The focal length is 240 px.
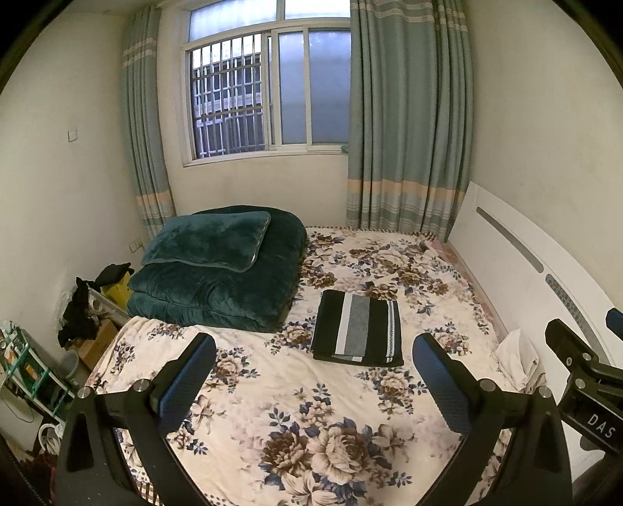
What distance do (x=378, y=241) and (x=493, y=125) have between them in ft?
3.43

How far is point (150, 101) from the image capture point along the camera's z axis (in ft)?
3.81

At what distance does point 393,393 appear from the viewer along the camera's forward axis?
2.091 ft

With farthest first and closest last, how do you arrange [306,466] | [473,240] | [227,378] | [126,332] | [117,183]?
[117,183] > [473,240] > [126,332] > [227,378] > [306,466]

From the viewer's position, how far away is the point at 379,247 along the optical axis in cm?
131.8

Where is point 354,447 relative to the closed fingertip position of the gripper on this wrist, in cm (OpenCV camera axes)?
(11.2, 45.9, 36.9)

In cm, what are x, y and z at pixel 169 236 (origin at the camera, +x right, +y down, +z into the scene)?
(-73.4, -13.9, 105.7)

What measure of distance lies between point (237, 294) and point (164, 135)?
156.4 centimetres

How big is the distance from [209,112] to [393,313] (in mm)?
1937

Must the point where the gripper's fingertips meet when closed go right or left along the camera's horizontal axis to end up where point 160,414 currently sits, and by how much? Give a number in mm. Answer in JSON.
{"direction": "left", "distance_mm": 54}

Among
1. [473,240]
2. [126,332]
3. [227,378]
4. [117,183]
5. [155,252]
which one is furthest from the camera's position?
[117,183]

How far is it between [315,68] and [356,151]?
0.69 m

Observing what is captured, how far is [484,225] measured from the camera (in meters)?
1.08

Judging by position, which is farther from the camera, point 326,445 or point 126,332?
point 126,332

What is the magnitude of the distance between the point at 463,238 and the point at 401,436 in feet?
4.09

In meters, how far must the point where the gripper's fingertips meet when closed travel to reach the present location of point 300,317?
0.82

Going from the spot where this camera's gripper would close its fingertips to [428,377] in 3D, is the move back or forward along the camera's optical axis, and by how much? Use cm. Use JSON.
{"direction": "back", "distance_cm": 3.2}

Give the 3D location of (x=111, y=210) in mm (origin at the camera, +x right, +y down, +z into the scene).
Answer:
(-1632, -436, 1390)

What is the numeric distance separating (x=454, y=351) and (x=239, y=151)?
1.92m

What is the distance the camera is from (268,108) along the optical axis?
145.7 centimetres

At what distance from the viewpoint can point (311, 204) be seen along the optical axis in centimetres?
167.5

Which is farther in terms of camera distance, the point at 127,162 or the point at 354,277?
the point at 127,162

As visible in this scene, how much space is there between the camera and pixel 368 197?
1.52 meters

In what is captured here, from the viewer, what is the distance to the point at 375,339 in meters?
0.70

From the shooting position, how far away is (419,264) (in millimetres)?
1175

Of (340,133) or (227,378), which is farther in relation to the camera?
(340,133)

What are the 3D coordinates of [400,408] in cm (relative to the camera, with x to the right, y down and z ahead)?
(26.2, 43.4, 58.9)
